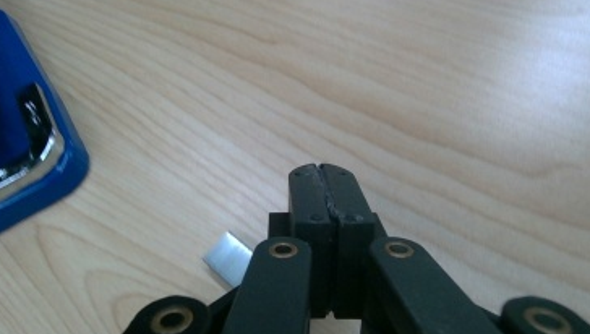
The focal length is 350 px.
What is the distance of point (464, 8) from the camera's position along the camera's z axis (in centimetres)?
18.2

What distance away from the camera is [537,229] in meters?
0.119

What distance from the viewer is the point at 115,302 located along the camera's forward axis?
0.373 feet

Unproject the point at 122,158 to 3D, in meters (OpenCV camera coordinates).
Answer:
(-0.072, -0.004, 0.145)

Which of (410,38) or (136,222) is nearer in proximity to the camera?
(136,222)

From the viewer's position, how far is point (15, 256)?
0.124m

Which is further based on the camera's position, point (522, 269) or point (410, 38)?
point (410, 38)

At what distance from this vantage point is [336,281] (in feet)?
0.255

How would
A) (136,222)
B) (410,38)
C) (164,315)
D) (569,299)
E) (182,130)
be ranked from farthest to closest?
(410,38)
(182,130)
(136,222)
(569,299)
(164,315)

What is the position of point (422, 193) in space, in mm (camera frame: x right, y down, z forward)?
(46, 10, 128)

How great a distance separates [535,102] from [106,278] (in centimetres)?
17.9

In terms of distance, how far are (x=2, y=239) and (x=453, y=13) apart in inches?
8.76

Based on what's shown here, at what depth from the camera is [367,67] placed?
0.164 metres

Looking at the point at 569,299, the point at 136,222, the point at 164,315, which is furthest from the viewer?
the point at 136,222

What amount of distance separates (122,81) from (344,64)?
4.20 inches

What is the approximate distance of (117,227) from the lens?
129mm

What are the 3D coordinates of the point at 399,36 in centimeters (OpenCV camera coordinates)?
(5.1, -6.4, 17.4)

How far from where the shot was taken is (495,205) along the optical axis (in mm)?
124

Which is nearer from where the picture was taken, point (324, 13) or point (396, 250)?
point (396, 250)

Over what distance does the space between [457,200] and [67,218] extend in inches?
5.71

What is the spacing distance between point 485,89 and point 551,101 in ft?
0.085

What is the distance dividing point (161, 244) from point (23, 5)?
189mm

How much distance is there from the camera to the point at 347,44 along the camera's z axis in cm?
17.4
